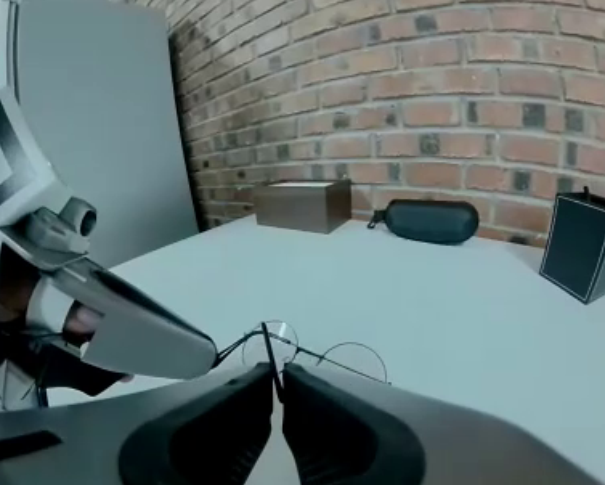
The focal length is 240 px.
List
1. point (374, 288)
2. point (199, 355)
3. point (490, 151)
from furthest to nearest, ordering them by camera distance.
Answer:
point (490, 151) > point (374, 288) > point (199, 355)

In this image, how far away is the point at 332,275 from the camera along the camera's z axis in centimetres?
34.5

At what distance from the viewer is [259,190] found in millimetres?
549

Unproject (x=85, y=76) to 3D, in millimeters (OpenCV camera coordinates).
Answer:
(-590, -473, 446)

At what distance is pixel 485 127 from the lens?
36.6 centimetres

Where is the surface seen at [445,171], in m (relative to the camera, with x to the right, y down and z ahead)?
(0.279, -0.138, 0.435)

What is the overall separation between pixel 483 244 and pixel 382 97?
1.123 feet

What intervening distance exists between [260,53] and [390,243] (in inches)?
22.80

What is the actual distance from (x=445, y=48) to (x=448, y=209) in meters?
0.30

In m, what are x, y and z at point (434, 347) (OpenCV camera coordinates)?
(0.125, 0.097, 0.206)

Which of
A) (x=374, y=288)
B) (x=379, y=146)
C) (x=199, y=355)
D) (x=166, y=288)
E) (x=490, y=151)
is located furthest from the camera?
(x=379, y=146)

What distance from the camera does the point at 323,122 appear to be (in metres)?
0.54

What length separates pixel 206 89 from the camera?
697 millimetres

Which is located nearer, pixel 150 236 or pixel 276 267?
pixel 276 267

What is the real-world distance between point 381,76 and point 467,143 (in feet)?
0.70

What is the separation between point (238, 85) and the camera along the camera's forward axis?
0.62 meters

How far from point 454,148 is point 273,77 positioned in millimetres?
461

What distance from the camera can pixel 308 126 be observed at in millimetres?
560

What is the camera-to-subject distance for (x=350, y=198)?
22.24 inches

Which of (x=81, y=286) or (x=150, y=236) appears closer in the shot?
(x=81, y=286)

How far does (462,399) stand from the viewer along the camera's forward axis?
0.15m

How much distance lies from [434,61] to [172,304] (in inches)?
23.74

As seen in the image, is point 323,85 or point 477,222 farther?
point 323,85
